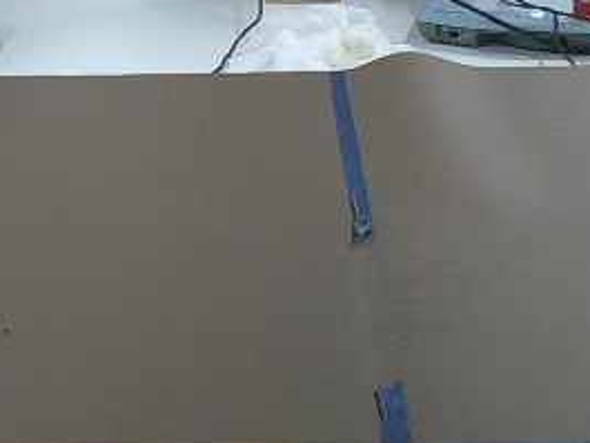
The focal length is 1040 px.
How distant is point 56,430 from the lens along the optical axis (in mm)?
342

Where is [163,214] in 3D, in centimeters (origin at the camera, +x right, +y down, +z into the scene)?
(-6.2, -0.3, 49.3)

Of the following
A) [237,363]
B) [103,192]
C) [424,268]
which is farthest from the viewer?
[103,192]

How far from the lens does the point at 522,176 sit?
1.716ft

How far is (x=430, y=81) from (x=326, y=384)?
339 mm

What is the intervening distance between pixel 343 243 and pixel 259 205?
0.06 m

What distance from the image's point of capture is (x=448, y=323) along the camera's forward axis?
399mm

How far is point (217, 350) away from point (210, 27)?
83.0cm

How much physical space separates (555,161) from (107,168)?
23.4cm

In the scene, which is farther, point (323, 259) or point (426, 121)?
point (426, 121)

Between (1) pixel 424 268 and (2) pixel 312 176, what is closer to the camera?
(1) pixel 424 268

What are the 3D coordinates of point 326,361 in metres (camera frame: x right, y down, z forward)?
(0.011, 0.051, 0.376)

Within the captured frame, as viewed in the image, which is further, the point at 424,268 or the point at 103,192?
the point at 103,192

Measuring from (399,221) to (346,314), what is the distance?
3.49 inches

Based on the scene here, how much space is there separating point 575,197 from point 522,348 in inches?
5.68

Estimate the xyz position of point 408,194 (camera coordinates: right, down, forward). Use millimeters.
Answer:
(56, -13, 509)

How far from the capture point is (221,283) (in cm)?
43.1

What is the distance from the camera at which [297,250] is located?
0.46m

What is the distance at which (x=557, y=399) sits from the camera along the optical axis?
352mm

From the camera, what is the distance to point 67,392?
1.187 ft

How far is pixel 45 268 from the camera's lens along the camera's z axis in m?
0.45

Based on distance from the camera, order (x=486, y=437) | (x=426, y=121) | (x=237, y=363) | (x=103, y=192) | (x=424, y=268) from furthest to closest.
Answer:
(x=426, y=121) → (x=103, y=192) → (x=424, y=268) → (x=237, y=363) → (x=486, y=437)

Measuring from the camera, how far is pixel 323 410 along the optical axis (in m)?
0.35
